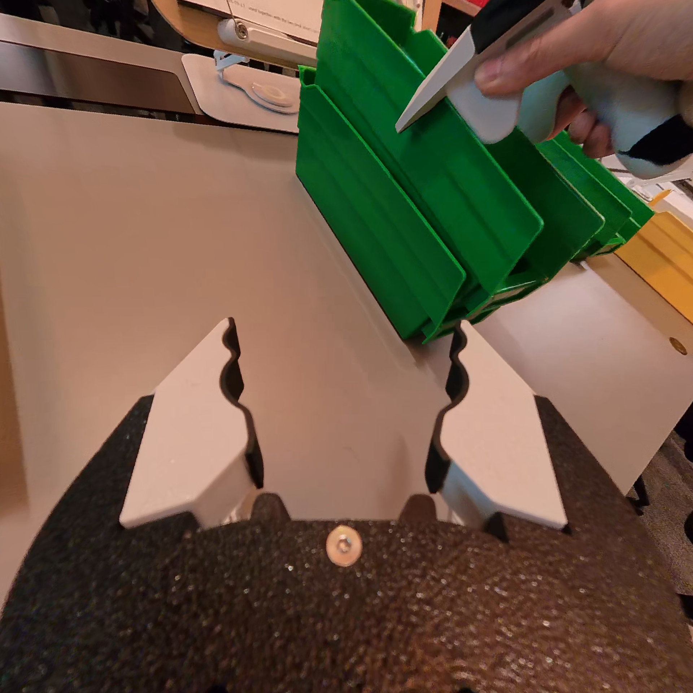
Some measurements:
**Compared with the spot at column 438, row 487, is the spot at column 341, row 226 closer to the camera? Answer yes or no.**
no

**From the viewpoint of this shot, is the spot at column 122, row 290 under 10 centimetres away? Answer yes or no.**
no

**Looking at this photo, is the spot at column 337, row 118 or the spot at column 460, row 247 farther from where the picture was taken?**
The spot at column 337, row 118 is more distant.

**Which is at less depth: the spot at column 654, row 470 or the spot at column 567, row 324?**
It looks like the spot at column 567, row 324 is nearer.

